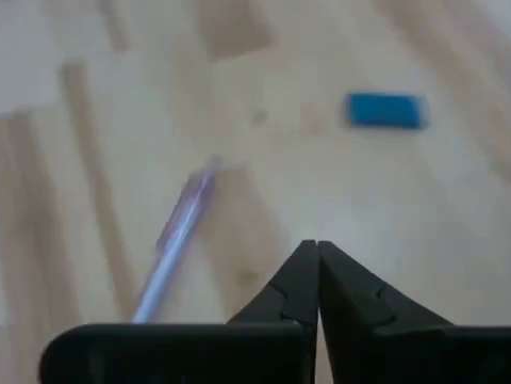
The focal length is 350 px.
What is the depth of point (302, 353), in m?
0.036
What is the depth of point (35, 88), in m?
0.197
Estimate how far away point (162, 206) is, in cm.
17.7
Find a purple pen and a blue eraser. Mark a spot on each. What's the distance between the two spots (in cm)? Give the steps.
Purple pen: pixel (196, 192), depth: about 18.2 cm
Blue eraser: pixel (385, 110), depth: about 21.1 cm
Offset in the image plane: about 11.9 cm
Depth offset = 21.1 - 18.2 = 2.9 cm
Straight-line distance = sqrt(offset in the image plane^2 + depth offset^2) = sqrt(11.9^2 + 2.9^2) = 12.2 cm
